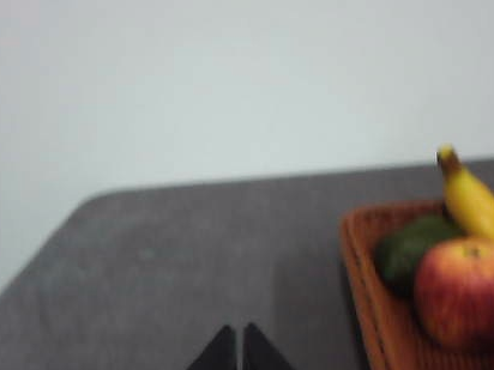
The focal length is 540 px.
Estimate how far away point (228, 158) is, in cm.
74.9
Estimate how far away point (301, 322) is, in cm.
43.6
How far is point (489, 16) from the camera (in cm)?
66.5
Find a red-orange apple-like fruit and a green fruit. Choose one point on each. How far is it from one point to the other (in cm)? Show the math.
Red-orange apple-like fruit: pixel (469, 278), depth ≈ 33.7 cm
Green fruit: pixel (397, 254), depth ≈ 40.8 cm
Difference in the image plane ≈ 2.5 cm
Depth difference = 40.8 - 33.7 = 7.1 cm
Total distance = √(difference in the image plane² + depth difference²) = √(2.5² + 7.1²) = 7.5 cm
